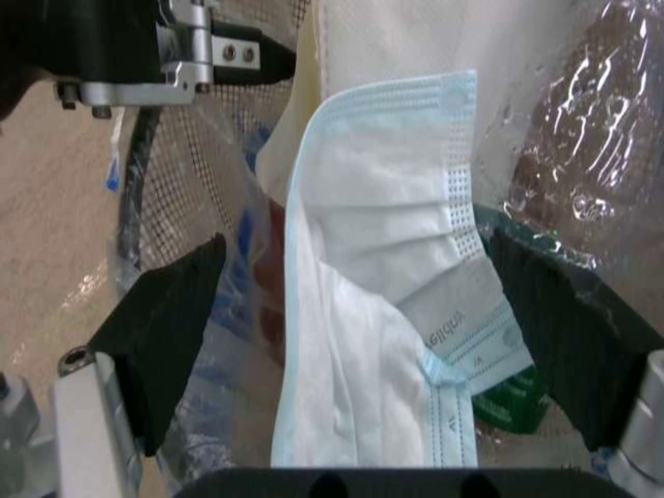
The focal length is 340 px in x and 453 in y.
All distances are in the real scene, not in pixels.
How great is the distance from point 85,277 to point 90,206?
143 millimetres

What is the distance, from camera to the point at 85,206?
2.430 ft

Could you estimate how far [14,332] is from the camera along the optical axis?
637 millimetres

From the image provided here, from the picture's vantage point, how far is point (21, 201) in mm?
794

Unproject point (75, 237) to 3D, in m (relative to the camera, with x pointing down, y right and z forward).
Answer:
(-0.014, -0.547, 0.710)

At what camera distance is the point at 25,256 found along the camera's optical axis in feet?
2.349

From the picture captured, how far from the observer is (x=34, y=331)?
628mm

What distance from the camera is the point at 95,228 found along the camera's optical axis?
70.9cm

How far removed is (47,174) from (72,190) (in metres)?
0.117

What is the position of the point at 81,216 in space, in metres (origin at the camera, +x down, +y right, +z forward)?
(-0.048, -0.549, 0.730)

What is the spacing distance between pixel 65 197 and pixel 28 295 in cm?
18.8

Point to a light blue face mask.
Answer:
(376,278)

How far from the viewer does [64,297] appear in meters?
0.649

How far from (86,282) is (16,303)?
0.150 metres

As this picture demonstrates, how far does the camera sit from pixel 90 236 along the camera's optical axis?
70.3 cm
